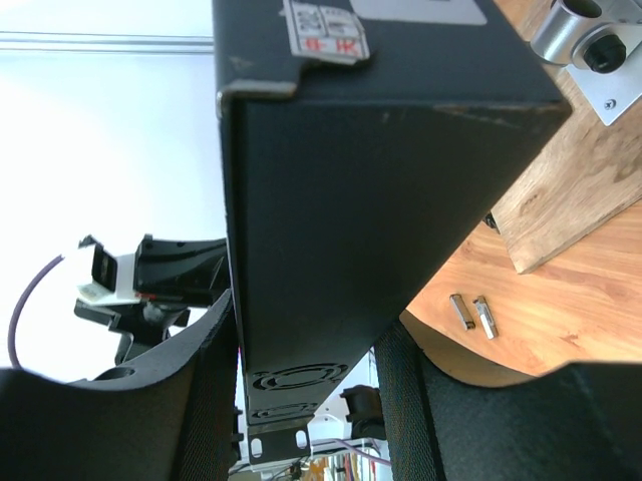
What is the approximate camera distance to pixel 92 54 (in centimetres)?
84.7

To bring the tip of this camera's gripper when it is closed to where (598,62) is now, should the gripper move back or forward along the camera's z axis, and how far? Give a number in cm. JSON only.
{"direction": "forward", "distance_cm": 11.6}

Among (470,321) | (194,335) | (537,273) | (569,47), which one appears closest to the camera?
(194,335)

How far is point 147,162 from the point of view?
0.893 metres

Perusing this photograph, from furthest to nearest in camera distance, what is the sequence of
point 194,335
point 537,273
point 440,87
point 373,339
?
point 537,273 → point 373,339 → point 194,335 → point 440,87

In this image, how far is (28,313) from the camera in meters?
0.859

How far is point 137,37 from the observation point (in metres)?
0.839

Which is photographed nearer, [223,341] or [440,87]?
[440,87]

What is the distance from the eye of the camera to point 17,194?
2.767 ft

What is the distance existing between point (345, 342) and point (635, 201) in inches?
12.40

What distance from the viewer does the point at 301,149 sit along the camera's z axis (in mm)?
48

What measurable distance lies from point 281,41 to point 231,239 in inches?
1.20

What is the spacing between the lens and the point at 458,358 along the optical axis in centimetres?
7.8

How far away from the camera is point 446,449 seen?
6.5 cm

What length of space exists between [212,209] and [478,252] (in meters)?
0.628

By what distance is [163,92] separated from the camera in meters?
0.884

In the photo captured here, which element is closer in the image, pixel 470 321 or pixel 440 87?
pixel 440 87

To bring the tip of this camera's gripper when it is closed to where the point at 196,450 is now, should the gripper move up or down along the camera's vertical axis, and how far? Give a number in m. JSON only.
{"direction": "down", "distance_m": 0.020}

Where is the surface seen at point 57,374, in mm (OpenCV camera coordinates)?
(-594, 311, 880)

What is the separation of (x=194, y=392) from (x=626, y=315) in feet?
1.238

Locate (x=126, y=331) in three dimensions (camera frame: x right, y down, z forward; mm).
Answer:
(-237, 115, 482)

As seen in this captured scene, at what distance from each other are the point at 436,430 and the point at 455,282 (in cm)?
55.8

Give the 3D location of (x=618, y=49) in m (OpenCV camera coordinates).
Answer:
(0.203, -0.127, 0.258)

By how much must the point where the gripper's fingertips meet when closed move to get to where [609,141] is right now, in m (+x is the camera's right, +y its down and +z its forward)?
(0.238, -0.099, 0.161)

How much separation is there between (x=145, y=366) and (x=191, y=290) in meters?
0.358

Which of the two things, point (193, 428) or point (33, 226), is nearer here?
point (193, 428)

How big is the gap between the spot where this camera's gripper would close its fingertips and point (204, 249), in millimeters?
290
